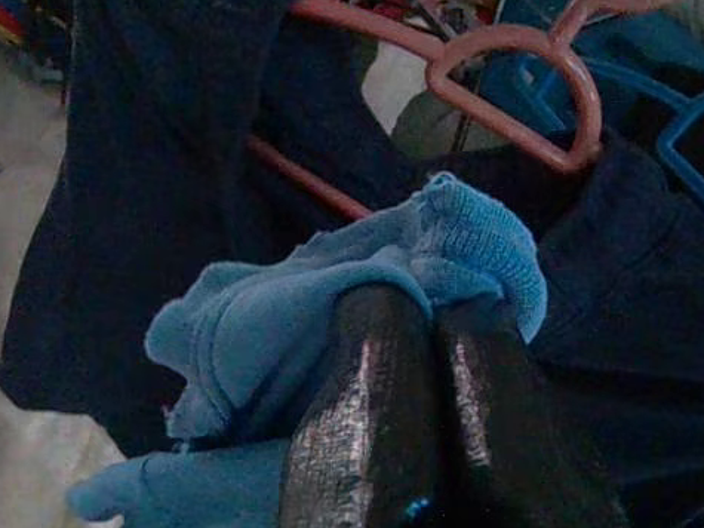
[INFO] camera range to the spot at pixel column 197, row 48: 23.7 cm
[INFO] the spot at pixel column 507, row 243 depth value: 9.3 cm
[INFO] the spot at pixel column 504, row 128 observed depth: 21.8 cm
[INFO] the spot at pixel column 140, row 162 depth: 26.3 cm
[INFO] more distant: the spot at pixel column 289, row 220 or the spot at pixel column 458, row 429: the spot at pixel column 289, row 220
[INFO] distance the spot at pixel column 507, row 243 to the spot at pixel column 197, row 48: 18.6 cm
